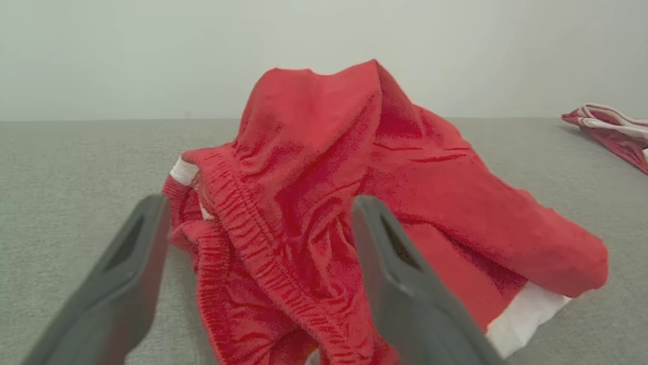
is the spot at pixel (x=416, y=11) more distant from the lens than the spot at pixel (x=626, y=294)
Yes

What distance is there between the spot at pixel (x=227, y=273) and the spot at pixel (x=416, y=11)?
60 cm

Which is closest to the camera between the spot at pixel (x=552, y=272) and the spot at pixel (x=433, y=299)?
The spot at pixel (x=433, y=299)

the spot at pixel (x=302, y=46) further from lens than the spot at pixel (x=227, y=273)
Yes

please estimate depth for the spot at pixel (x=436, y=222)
26 cm

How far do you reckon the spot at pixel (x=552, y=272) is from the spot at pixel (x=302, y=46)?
48 cm

